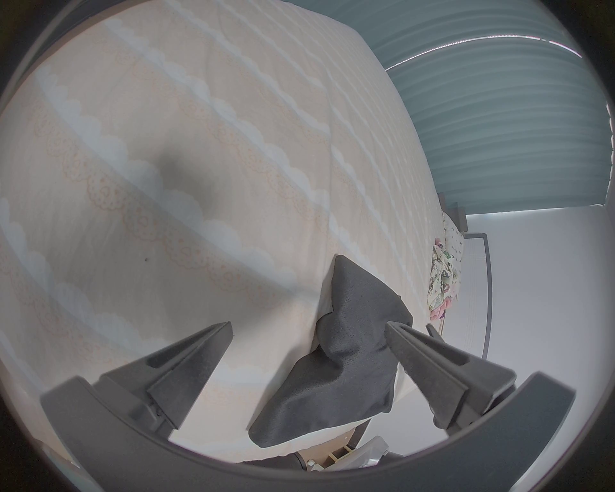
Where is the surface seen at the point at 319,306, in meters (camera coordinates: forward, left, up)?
(0.149, -0.012, -0.056)

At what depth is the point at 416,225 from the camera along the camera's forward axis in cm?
43.4

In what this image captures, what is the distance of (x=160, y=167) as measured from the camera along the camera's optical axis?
0.230 ft

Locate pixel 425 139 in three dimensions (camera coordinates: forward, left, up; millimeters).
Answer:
(1095, -1038, 929)

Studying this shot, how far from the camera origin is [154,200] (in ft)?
0.23

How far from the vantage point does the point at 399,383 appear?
0.36 meters

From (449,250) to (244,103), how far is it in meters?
1.58

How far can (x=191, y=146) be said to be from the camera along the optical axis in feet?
0.27

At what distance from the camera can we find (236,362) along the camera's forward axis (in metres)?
0.09

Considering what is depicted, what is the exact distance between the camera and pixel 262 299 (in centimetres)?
11.2

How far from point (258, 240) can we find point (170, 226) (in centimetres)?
5.6

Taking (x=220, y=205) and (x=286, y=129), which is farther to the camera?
(x=286, y=129)

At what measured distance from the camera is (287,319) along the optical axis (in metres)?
0.12

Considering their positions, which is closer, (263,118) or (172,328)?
(172,328)

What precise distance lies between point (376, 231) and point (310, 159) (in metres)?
0.14

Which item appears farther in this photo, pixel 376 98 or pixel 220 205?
pixel 376 98

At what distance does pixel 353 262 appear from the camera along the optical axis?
172 mm

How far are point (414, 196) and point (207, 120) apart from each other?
0.55m

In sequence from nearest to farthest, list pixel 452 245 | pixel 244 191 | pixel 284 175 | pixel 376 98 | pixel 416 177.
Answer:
pixel 244 191
pixel 284 175
pixel 376 98
pixel 416 177
pixel 452 245

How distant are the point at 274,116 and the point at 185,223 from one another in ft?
0.39

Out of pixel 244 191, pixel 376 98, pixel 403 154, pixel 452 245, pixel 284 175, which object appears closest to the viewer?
pixel 244 191

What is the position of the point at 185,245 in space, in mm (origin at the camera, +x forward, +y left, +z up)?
(81, 68, 0)

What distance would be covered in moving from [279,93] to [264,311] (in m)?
0.20
